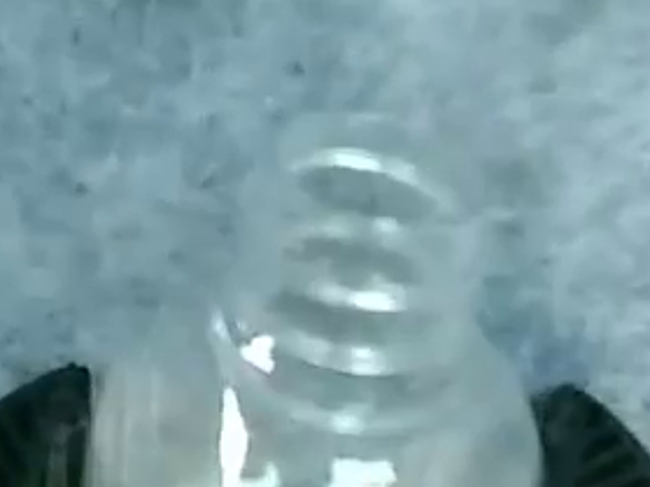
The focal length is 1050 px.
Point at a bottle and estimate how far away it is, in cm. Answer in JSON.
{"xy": [318, 457], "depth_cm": 11.1}
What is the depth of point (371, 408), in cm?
10.7
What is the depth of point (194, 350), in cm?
10.8
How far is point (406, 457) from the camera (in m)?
0.109
